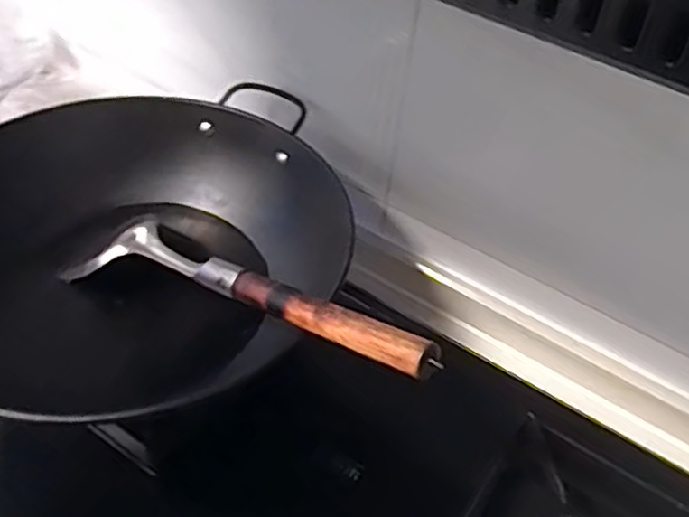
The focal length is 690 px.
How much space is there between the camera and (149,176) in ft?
2.269

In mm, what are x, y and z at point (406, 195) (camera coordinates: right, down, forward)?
(64, -64, 708)

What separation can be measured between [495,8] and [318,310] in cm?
31.0

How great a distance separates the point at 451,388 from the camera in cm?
57.6

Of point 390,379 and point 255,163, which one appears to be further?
point 255,163

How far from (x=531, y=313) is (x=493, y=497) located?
0.718 feet

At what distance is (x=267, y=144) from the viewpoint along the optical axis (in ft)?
2.200

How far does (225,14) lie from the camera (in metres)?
0.851

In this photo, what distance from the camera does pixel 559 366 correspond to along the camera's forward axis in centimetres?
74.6

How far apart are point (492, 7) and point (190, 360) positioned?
1.319 ft

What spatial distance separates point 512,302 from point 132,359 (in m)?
0.389

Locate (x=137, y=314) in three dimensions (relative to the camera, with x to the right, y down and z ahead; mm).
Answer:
(-184, 49, 612)

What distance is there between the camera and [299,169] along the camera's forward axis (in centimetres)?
65.6

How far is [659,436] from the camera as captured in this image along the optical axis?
0.694m

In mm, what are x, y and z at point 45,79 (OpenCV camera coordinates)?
(-371, -222, 856)

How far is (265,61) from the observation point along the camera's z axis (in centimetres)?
87.8

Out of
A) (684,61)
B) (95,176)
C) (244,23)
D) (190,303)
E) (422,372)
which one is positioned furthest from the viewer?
(244,23)

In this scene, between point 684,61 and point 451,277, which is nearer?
point 684,61

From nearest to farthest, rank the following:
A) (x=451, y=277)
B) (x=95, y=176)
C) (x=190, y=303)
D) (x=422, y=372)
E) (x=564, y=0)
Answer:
1. (x=422, y=372)
2. (x=564, y=0)
3. (x=190, y=303)
4. (x=95, y=176)
5. (x=451, y=277)

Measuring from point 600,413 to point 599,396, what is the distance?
0.76 inches

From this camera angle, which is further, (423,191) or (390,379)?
(423,191)

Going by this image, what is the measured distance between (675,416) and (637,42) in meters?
0.392

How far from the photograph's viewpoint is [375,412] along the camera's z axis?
1.834 feet
